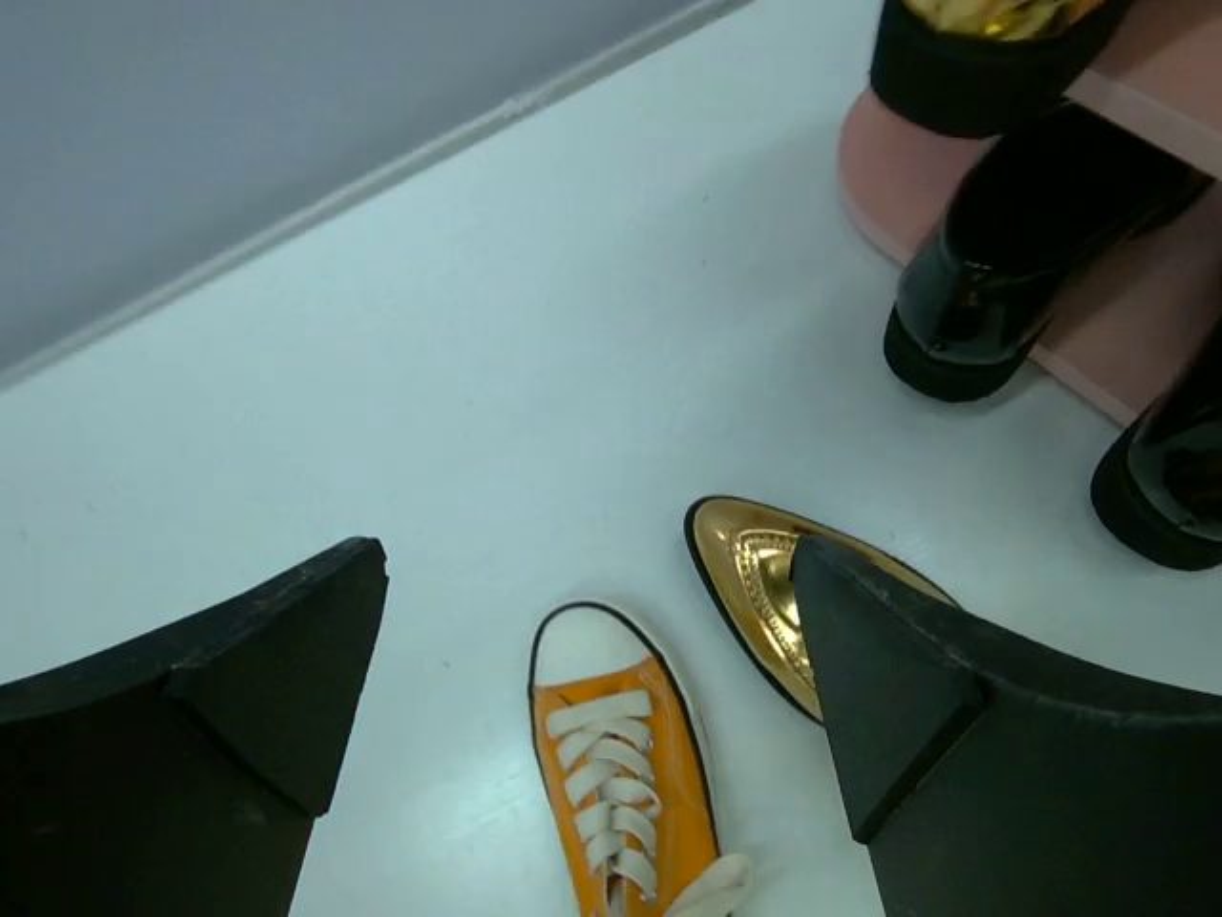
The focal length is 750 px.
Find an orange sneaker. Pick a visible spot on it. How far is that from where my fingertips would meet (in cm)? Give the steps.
Where the fingertips would meet: at (587, 550), depth ≈ 14.9 cm
Orange sneaker: at (613, 717), depth ≈ 36.5 cm
Forward = object depth - fingertip depth = 36.5 - 14.9 = 21.6 cm
Right of the fingertips ≈ 0.5 cm
Down from the fingertips ≈ 10.5 cm
Straight-line distance = √(forward² + right² + down²) = √(21.6² + 0.5² + 10.5²) = 24.0 cm
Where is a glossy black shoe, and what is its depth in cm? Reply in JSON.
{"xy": [1156, 486], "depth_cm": 33.5}
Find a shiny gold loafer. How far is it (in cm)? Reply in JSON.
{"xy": [739, 539], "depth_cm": 38.6}
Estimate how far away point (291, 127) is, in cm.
52.6
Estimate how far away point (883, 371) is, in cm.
45.5
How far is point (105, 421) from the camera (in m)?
0.547
